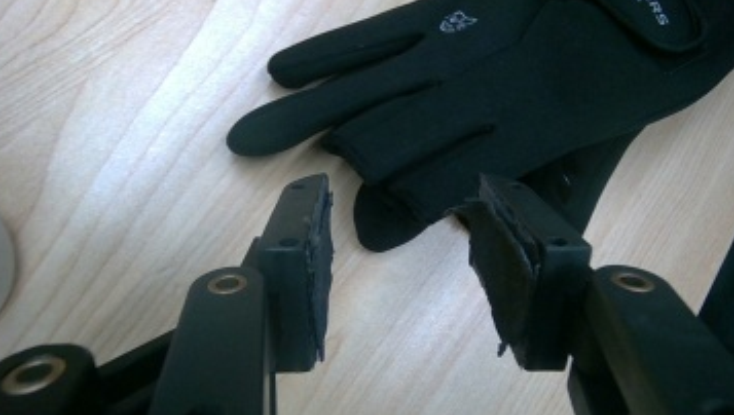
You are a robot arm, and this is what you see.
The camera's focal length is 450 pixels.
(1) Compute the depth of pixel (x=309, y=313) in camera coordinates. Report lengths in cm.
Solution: 8.2 cm
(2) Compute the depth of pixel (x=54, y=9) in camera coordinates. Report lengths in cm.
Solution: 17.4 cm
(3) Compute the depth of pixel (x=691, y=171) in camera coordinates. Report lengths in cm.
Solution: 21.7 cm
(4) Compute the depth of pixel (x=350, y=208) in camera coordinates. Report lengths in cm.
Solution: 17.8 cm
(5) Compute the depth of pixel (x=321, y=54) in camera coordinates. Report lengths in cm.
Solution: 18.0 cm
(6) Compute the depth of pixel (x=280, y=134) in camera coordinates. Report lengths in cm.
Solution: 16.8 cm
